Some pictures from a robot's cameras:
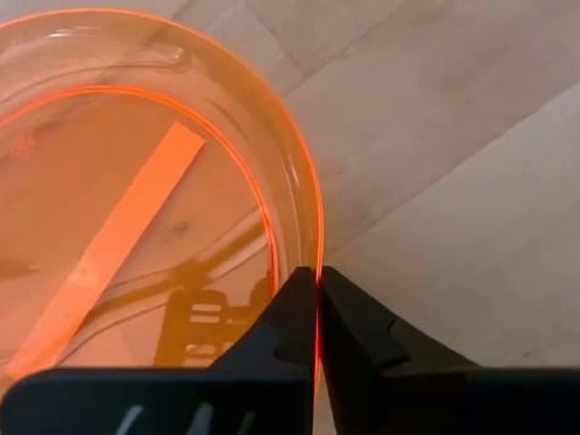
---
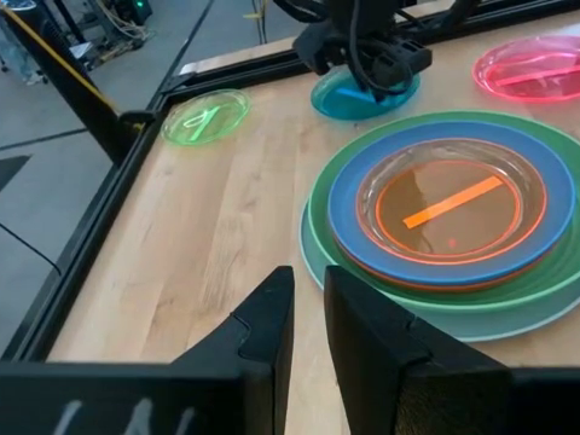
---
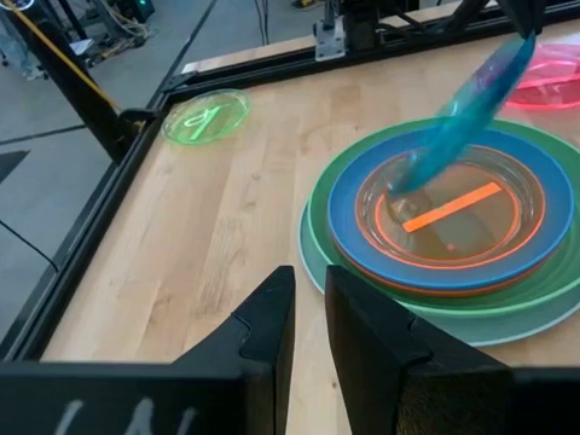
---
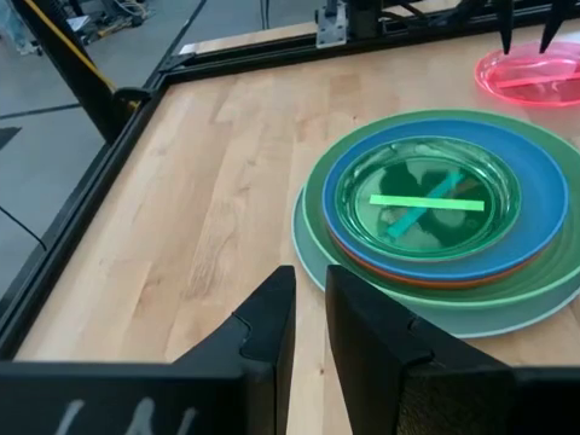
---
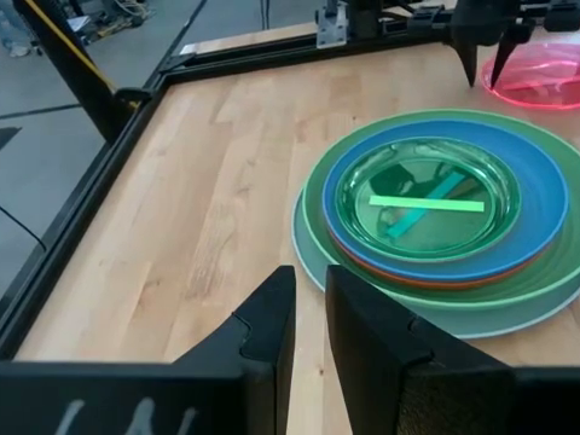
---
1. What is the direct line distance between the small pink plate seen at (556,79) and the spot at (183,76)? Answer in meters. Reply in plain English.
Straight-line distance, the small pink plate seen at (556,79) to the spot at (183,76): 0.586 metres.
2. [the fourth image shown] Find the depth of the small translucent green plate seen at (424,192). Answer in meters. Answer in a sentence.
The small translucent green plate seen at (424,192) sits 0.382 metres from the camera.
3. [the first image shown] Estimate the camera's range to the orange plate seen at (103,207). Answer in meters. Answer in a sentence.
From the look of it, the orange plate seen at (103,207) is 0.115 metres from the camera.
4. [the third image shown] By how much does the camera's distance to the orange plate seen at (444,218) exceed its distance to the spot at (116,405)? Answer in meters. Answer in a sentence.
The orange plate seen at (444,218) is farther from the camera than the spot at (116,405) by 0.331 metres.
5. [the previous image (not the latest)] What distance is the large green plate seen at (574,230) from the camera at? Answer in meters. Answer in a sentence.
Measured from the camera, the large green plate seen at (574,230) is 0.309 metres away.
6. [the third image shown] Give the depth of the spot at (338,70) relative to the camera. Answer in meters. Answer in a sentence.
The spot at (338,70) sits 0.674 metres from the camera.
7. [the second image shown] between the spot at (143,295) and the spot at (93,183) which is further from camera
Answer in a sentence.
From the camera's viewpoint, the farther of the spot at (143,295) and the spot at (93,183) is the spot at (93,183).
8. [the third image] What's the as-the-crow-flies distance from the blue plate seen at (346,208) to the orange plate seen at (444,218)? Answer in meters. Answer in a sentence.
The Euclidean distance from the blue plate seen at (346,208) to the orange plate seen at (444,218) measures 0.090 metres.
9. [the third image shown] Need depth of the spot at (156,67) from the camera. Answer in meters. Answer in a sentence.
The estimated depth of the spot at (156,67) from the camera is 3.565 metres.
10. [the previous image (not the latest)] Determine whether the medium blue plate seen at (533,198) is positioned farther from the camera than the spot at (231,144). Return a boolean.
False
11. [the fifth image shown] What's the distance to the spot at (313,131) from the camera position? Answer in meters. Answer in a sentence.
The spot at (313,131) is at a depth of 0.534 metres.
